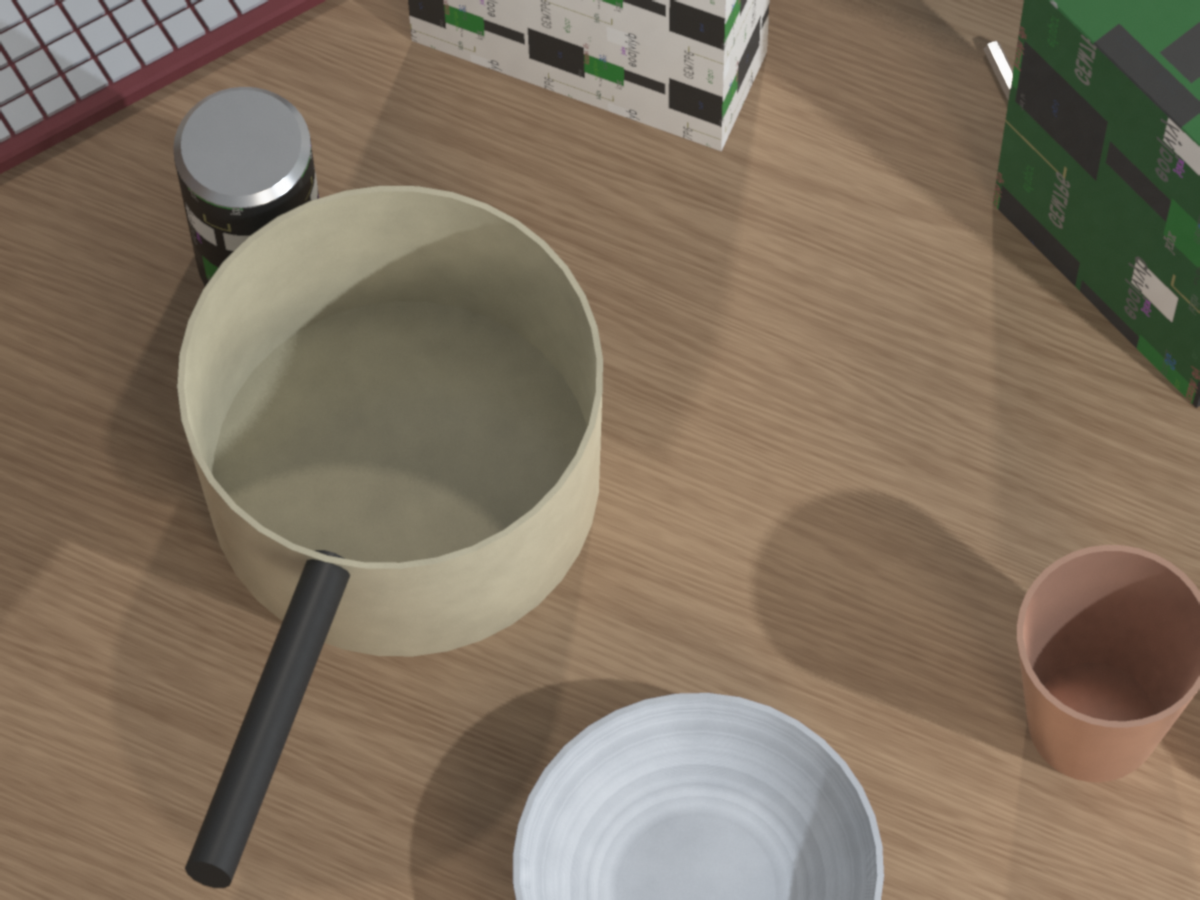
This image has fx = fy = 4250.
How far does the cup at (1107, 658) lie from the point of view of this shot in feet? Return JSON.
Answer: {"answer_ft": 6.7}
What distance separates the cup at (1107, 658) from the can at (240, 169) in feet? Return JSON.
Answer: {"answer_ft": 1.6}
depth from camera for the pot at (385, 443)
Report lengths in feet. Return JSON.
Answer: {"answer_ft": 6.9}
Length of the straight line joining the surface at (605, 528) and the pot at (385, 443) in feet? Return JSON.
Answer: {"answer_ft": 0.4}
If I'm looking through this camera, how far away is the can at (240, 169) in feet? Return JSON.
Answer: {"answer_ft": 6.7}
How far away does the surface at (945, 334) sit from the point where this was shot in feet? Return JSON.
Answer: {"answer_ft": 7.0}
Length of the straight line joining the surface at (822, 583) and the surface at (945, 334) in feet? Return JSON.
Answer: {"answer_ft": 0.5}
